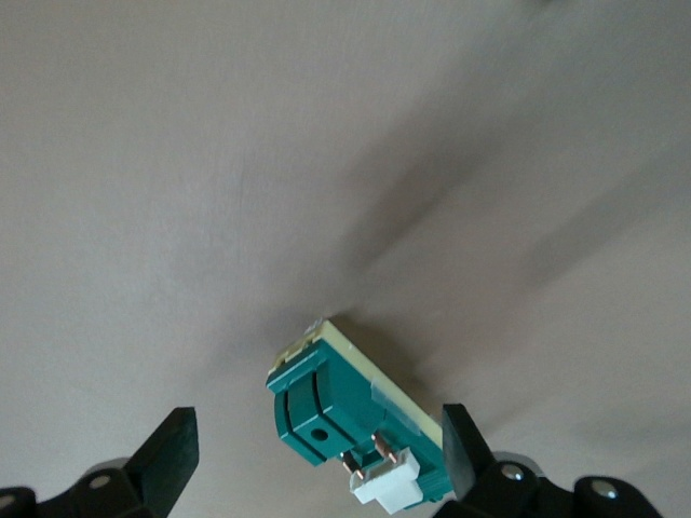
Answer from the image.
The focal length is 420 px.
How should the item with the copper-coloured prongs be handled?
Hold it gently by its solid body and avoid pressing on the prongs so they don't bend.

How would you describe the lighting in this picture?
The light is fairly dim and soft, with blurry dark shadows falling across the pale surface.

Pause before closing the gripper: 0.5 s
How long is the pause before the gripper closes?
0.5 s

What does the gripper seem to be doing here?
It seems to be picking up or setting down a small part on a plain surface.

What's the z-distance of point (582, 326) from the camera?
Maybe 21.2 cm.

